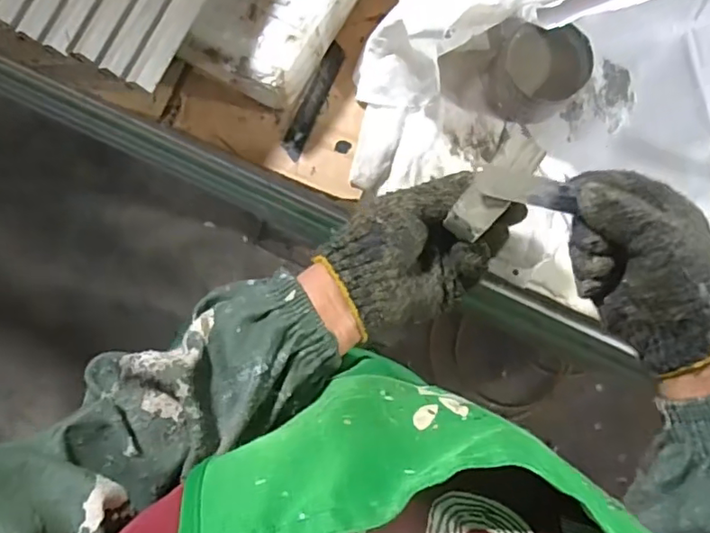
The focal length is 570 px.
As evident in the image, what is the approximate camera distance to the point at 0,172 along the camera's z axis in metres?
1.362

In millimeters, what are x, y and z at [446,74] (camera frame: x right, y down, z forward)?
(72, -152, 452)

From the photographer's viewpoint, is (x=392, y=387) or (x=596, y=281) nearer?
(x=392, y=387)

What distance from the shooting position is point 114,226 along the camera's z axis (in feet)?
4.615

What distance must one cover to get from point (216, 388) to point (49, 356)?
127.4 cm

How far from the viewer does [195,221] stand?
134.7cm

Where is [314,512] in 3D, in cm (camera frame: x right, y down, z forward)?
(-1.4, 8.3, 19.3)

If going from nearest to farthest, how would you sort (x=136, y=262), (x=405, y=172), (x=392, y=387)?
(x=392, y=387), (x=405, y=172), (x=136, y=262)

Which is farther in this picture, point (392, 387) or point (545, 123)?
point (545, 123)

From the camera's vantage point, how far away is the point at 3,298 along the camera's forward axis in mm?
1356

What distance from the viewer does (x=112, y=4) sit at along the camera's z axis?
0.339m

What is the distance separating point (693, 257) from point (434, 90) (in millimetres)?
213

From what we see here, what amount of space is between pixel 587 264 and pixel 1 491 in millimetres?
322

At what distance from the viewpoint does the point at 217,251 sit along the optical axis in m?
1.349

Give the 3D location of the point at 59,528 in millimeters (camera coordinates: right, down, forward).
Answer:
(-119, 106, 230)

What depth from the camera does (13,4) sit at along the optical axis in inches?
13.11

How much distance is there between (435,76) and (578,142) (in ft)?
0.430

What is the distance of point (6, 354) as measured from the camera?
136.4 cm

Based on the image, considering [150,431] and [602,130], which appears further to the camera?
[602,130]

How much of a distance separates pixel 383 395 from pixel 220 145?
25.1cm

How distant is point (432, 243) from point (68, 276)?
1.272 metres

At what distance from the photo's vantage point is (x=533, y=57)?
416mm

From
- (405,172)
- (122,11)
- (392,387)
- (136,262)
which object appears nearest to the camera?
(392,387)
